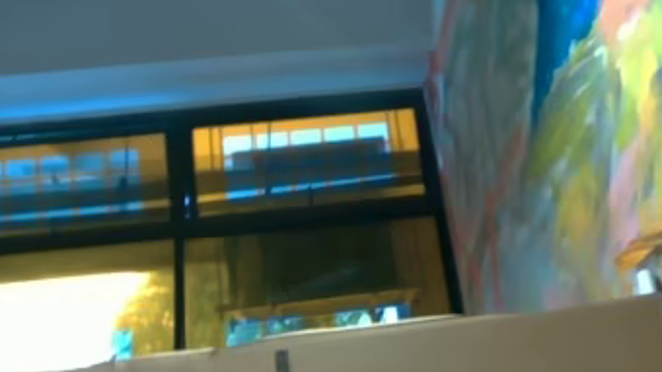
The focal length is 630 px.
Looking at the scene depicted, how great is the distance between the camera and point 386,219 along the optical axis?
10.247ft

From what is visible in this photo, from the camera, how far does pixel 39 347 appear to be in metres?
2.955

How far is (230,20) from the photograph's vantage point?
295.5cm

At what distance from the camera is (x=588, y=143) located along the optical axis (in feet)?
4.396

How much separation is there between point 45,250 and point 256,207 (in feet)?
3.438

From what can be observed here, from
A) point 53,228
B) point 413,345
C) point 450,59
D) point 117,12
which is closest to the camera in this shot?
point 413,345

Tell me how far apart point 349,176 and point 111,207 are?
120.3 centimetres

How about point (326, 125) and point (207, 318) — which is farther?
point (326, 125)

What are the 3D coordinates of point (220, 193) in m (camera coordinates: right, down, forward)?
(-0.551, 0.041, 3.213)

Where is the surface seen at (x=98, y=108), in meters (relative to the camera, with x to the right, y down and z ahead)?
(-1.165, -0.389, 3.228)

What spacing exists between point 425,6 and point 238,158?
3.903ft

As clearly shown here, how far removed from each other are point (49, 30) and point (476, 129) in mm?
1981

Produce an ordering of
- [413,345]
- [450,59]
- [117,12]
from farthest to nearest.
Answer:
[117,12]
[450,59]
[413,345]

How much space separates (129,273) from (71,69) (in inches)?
38.92

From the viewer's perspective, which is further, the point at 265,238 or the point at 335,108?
the point at 335,108

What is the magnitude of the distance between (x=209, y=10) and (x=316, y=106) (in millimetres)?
733

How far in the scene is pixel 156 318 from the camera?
2994 millimetres

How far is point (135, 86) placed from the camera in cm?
310.4

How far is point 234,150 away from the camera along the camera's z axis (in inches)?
129.67

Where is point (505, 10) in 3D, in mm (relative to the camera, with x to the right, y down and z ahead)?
(521, -522, 1887)

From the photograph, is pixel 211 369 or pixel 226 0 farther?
pixel 226 0

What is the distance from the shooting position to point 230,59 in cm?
297.6

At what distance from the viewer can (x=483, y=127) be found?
221.4 cm
